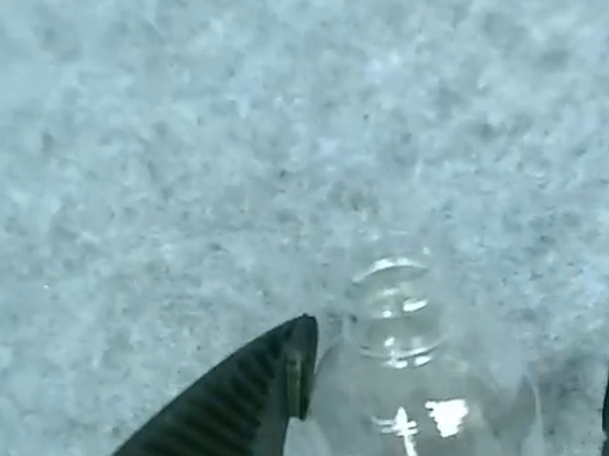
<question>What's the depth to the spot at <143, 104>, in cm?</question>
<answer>around 11.4 cm</answer>
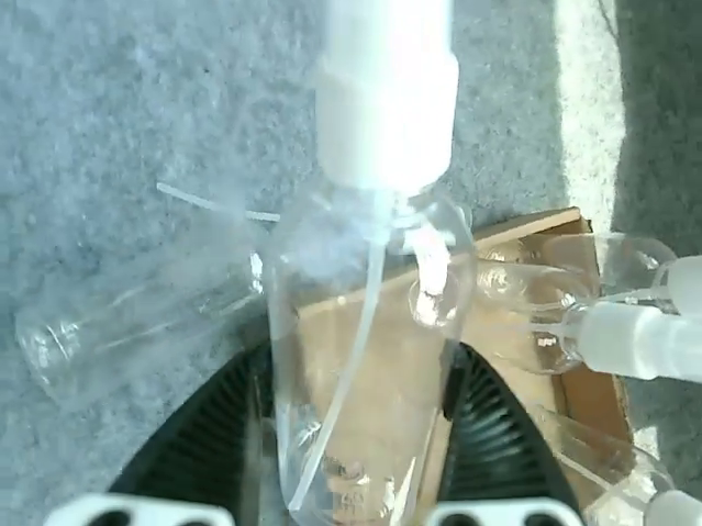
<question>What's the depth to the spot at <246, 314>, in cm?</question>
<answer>around 22.7 cm</answer>
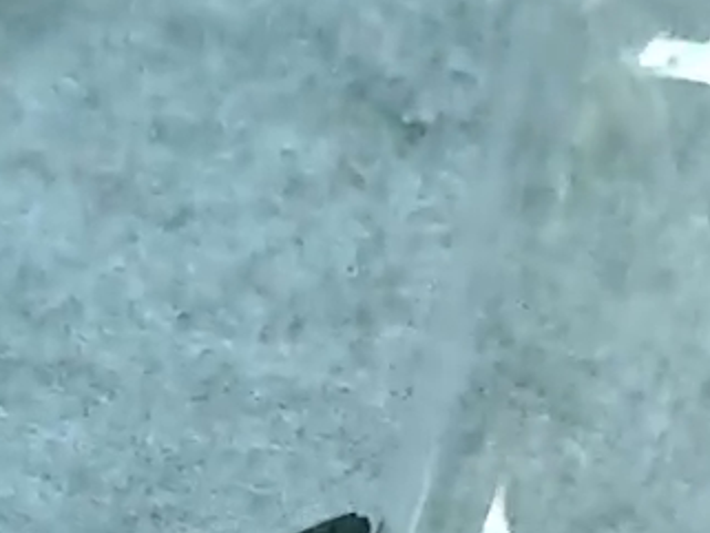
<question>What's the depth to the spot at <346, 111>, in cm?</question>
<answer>around 14.9 cm</answer>
